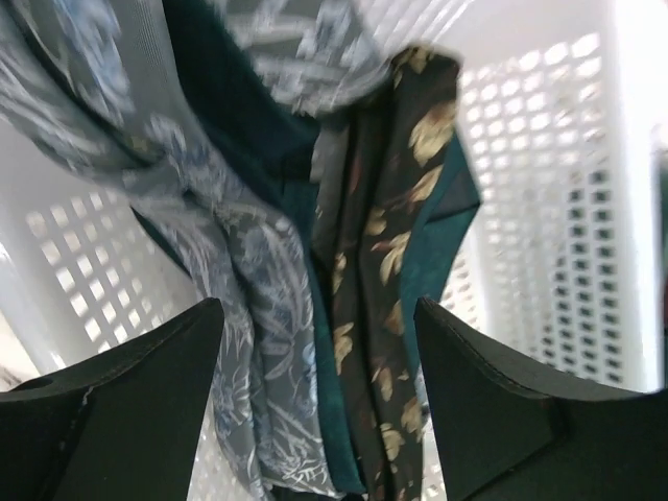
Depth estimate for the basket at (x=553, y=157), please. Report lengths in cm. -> approximately 22.3 cm
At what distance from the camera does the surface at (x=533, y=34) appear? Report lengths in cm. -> approximately 19.4 cm
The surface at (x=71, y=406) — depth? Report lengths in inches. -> approximately 2.6 in
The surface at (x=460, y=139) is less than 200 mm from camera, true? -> no
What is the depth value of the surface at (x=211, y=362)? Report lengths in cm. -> approximately 13.7 cm
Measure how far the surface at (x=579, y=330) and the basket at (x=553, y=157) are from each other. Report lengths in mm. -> approximately 111 mm
